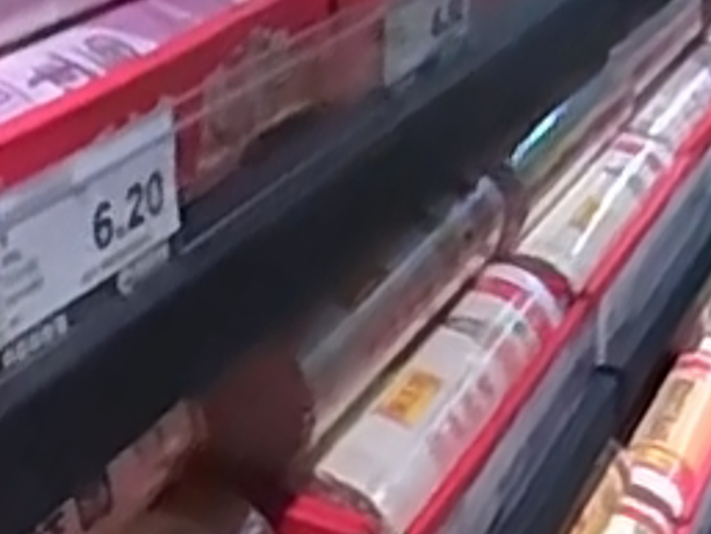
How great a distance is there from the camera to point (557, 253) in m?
0.854

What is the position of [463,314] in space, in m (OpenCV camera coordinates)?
(0.049, 0.022, 0.768)

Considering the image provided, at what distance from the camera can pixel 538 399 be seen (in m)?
0.759

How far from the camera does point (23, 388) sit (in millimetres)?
324

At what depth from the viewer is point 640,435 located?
121.0cm

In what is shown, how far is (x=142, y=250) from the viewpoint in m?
0.393

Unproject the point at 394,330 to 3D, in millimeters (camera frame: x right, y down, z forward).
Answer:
(16, 28, 719)

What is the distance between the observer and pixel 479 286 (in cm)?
79.8

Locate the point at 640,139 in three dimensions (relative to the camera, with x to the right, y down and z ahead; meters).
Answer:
(0.176, -0.081, 1.042)

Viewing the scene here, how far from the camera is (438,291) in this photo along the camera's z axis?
756mm

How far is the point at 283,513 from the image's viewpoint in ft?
2.035

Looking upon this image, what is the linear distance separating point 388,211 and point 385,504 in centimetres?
14.6

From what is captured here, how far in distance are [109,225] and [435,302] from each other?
0.395 meters

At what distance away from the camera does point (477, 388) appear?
0.726 m

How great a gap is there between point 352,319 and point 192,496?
113 millimetres

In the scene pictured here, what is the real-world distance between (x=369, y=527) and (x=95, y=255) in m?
0.274
